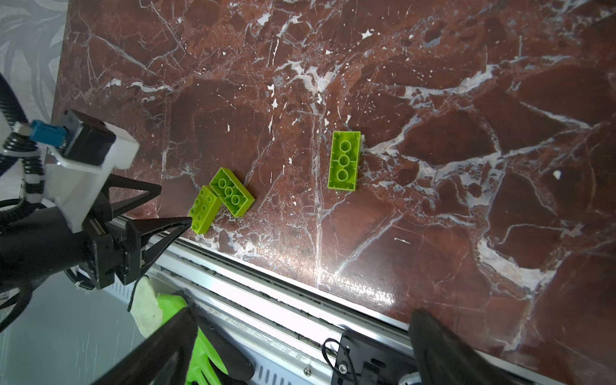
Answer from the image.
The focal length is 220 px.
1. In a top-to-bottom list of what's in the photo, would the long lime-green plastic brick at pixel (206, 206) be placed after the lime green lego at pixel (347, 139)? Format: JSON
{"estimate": "yes"}
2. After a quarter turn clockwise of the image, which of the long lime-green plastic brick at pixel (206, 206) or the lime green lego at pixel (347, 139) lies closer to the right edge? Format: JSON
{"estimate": "the lime green lego"}
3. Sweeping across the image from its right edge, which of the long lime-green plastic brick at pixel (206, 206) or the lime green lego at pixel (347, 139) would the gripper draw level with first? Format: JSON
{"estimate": "the lime green lego"}
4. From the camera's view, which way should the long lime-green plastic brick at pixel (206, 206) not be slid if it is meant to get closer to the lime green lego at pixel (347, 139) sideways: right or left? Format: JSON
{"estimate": "left"}
